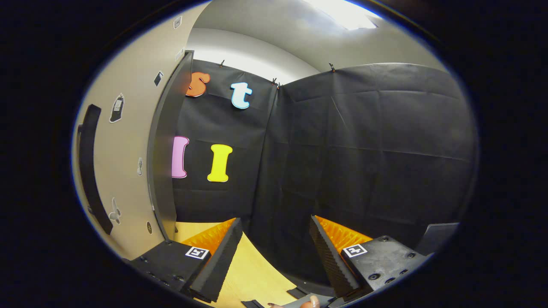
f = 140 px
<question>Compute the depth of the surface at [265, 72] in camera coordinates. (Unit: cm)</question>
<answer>Maybe 110.7 cm.</answer>
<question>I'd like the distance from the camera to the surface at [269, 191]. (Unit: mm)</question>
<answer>Estimated at 1023 mm.</answer>
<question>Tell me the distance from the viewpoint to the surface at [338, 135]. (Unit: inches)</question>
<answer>Looks like 26.4 in.</answer>
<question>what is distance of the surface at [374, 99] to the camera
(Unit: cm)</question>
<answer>Depth: 52.0 cm.</answer>
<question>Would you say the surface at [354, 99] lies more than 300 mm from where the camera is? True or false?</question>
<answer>true</answer>
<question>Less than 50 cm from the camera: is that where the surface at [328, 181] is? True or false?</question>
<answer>false</answer>
